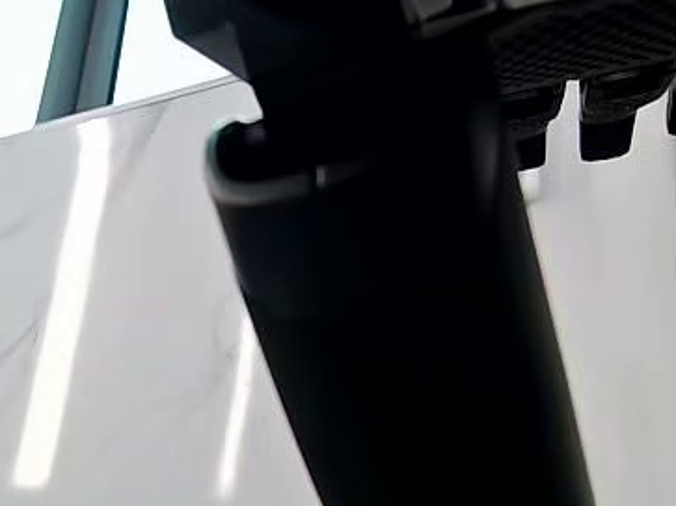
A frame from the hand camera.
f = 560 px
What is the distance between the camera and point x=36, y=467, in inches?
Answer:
approximately 25.6 inches
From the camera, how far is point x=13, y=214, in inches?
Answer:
approximately 33.4 inches
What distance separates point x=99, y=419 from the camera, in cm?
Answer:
approximately 64.4 centimetres
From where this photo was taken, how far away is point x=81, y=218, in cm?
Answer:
approximately 78.8 centimetres
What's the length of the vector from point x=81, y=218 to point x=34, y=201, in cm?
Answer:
approximately 10.5 centimetres
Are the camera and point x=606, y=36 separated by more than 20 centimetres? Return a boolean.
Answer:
false
